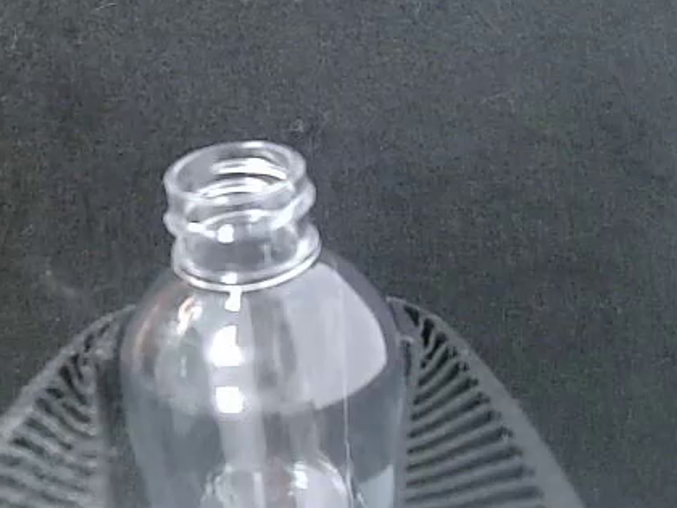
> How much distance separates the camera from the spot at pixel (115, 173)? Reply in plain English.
The distance from the camera to the spot at pixel (115, 173) is 223 mm.
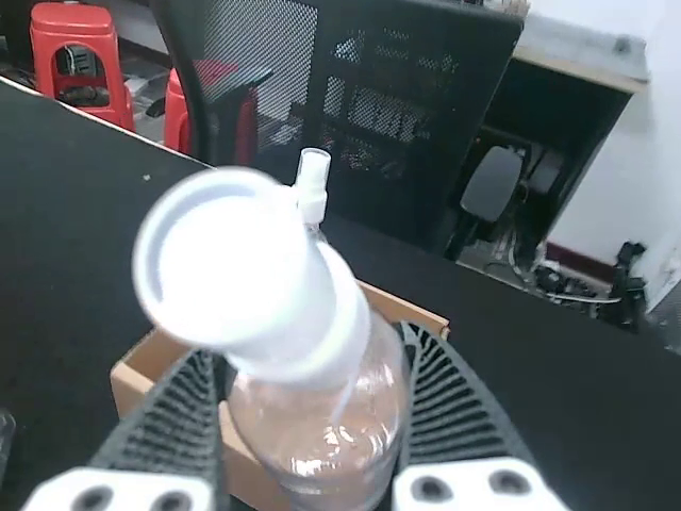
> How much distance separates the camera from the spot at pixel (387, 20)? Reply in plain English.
The distance from the camera to the spot at pixel (387, 20) is 535 mm.
